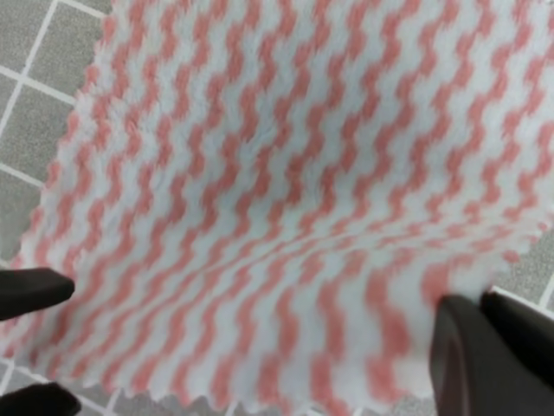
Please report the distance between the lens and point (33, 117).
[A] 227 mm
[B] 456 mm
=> A
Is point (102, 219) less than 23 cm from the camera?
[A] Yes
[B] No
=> A
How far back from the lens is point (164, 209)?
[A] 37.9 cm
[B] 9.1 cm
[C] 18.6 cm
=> C
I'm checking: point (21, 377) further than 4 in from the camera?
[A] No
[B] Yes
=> B
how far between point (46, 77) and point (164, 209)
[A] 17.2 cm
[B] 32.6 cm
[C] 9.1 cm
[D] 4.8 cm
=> C
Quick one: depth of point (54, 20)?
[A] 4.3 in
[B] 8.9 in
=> B
